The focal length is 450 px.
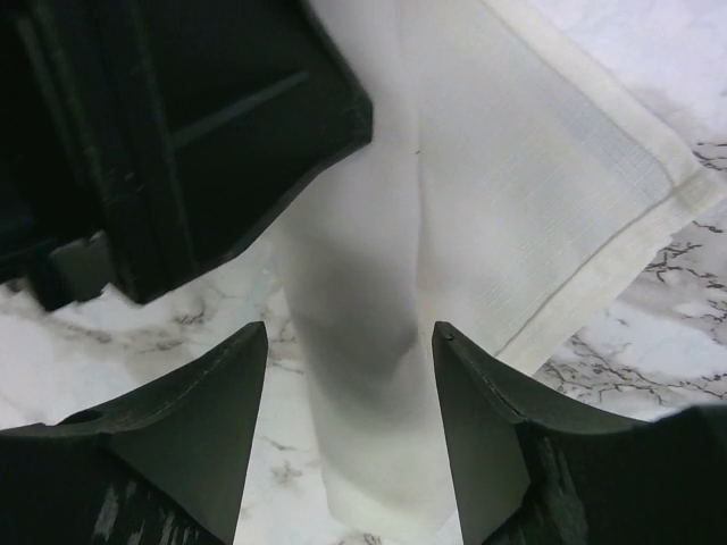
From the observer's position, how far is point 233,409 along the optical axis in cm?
11.1

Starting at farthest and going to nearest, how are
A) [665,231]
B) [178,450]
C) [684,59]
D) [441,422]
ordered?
[441,422]
[665,231]
[684,59]
[178,450]

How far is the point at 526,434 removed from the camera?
62 millimetres

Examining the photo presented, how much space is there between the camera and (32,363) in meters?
0.220

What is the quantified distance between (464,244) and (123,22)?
134 millimetres

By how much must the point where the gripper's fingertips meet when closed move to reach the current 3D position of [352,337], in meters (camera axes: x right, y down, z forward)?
(0.001, 0.005, 0.027)

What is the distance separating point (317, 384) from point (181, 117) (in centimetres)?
14.0

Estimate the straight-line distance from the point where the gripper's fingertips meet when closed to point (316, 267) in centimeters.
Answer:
3.2

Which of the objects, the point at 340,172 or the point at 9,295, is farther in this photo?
the point at 9,295

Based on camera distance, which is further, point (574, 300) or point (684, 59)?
point (574, 300)

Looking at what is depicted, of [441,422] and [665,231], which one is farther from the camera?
[441,422]

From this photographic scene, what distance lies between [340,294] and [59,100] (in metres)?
0.126

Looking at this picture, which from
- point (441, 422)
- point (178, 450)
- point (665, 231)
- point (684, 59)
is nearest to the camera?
point (178, 450)

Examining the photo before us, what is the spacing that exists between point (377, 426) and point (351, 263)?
0.239ft

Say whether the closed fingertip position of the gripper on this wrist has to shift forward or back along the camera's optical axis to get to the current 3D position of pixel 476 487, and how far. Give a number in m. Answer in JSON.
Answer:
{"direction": "back", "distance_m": 0.058}

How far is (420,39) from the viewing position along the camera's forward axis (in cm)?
14.2

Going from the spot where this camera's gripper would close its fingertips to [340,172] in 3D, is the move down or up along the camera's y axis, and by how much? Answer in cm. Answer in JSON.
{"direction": "up", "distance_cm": 5.5}

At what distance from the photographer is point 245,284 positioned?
0.610 feet

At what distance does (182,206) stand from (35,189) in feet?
0.060

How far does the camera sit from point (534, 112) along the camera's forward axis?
0.146 m

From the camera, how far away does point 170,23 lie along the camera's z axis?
0.225 ft

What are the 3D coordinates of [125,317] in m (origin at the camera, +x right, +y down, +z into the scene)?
(-0.109, 0.019, 0.201)

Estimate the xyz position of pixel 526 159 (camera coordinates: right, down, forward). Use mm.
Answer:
(55, -39, 152)

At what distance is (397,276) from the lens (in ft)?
0.548

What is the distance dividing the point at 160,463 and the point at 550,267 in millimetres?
142

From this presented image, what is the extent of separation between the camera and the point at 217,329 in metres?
0.197

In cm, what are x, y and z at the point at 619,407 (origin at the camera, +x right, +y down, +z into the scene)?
(10.6, 5.6, 18.5)
